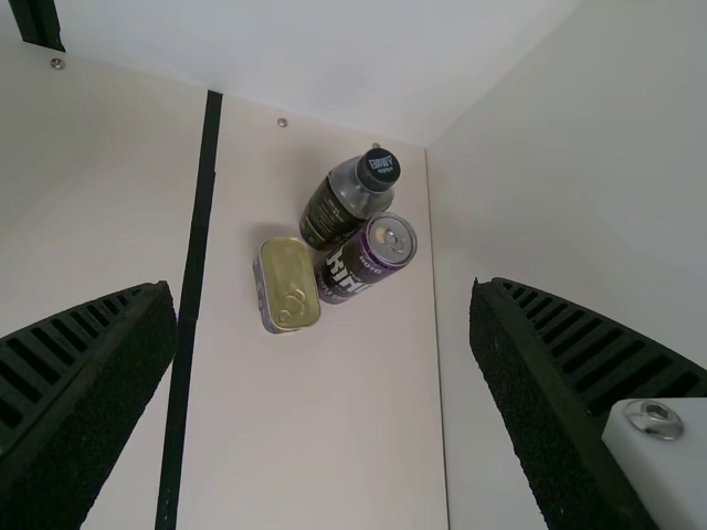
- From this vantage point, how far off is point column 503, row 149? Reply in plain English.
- I'd estimate 510 millimeters.
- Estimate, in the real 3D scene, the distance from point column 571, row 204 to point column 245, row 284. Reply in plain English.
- Straight line: 347 millimeters.
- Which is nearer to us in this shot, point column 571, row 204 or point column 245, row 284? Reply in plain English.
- Point column 571, row 204 is closest.
